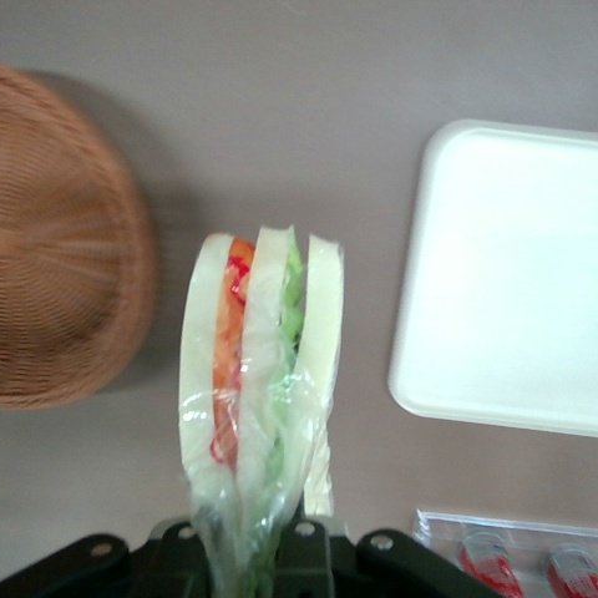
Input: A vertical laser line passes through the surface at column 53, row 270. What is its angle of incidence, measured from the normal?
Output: 1 deg.
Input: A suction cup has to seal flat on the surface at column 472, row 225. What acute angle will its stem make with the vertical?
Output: 1 deg.
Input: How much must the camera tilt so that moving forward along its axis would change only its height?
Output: 19 deg.
